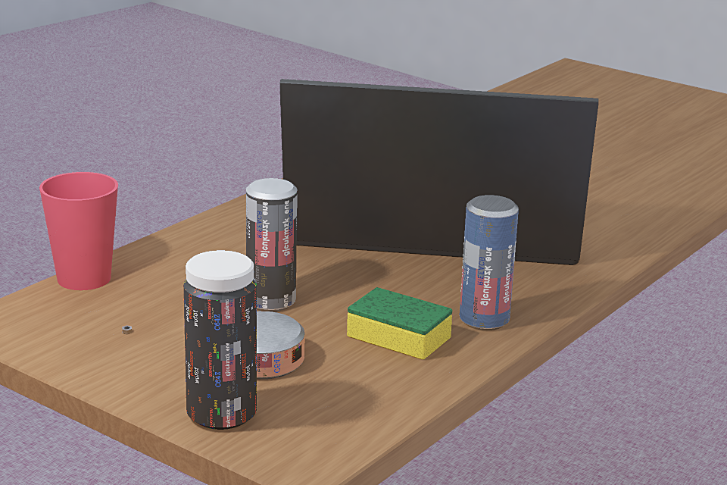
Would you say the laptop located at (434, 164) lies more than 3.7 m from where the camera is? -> No
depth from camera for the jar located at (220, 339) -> The distance from the camera to the jar located at (220, 339) is 1.23 m.
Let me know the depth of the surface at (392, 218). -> In camera coordinates, the surface at (392, 218) has a depth of 1.62 m.
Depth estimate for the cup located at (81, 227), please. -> Seen from the camera, the cup located at (81, 227) lies at a depth of 1.49 m.
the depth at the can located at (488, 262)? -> The can located at (488, 262) appears at a camera distance of 1.44 m.
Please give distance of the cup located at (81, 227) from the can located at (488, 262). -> The can located at (488, 262) lies at a distance from the cup located at (81, 227) of about 0.43 m.
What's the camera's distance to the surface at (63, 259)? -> The distance between the camera and the surface at (63, 259) comes out to 1.51 m.
